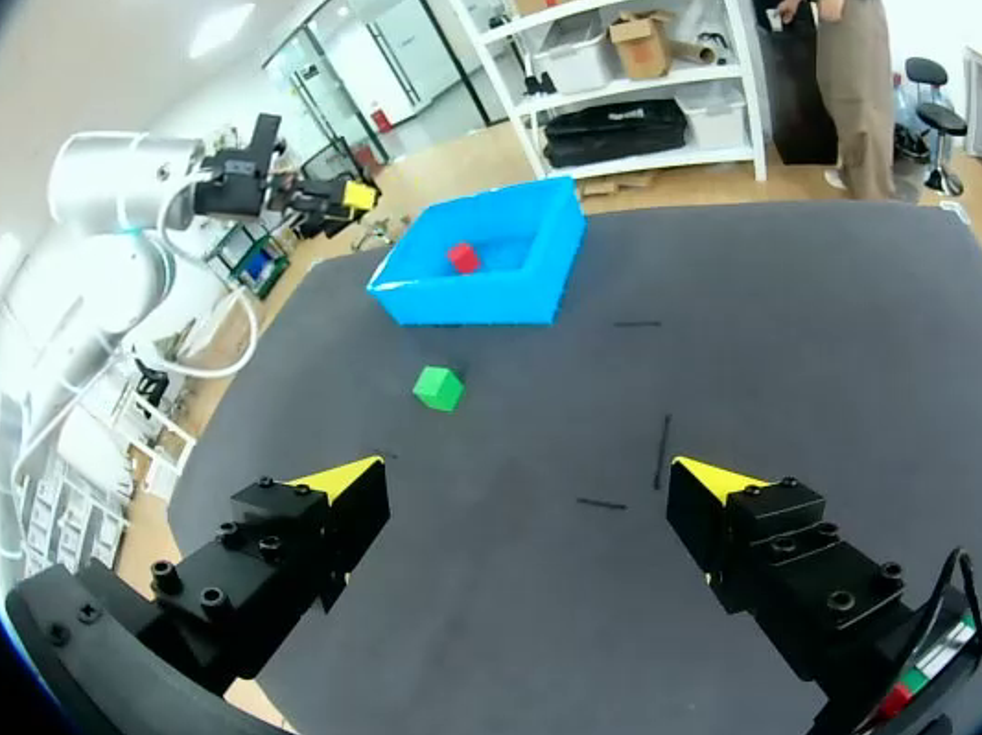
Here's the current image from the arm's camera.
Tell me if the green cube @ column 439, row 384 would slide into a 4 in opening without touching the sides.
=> yes
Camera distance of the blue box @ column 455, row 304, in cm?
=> 40.1 cm
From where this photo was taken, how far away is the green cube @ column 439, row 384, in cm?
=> 35.0 cm
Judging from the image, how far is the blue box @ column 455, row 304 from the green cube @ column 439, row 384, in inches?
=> 3.6 in
